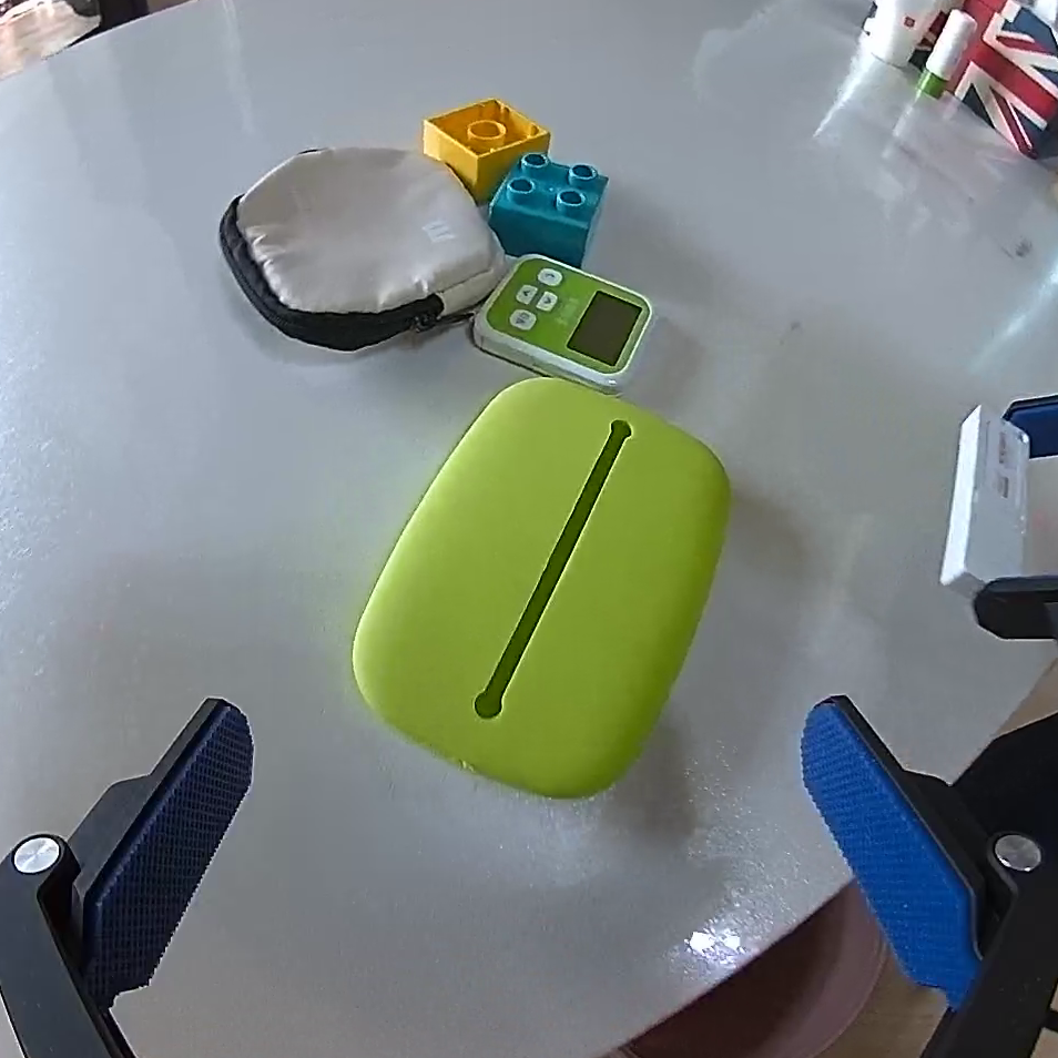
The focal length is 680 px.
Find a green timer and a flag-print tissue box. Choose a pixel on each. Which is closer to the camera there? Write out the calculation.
Green timer: pixel (563, 321), depth ≈ 18.9 cm
Flag-print tissue box: pixel (1029, 71), depth ≈ 28.1 cm
Depths: 18.9 < 28.1
Answer: green timer
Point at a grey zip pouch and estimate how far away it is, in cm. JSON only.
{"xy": [354, 248], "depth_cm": 18.0}
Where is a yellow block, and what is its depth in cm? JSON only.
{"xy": [484, 138], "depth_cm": 20.3}
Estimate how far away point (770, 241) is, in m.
0.230
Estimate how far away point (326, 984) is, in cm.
11.8
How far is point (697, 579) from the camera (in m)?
0.153
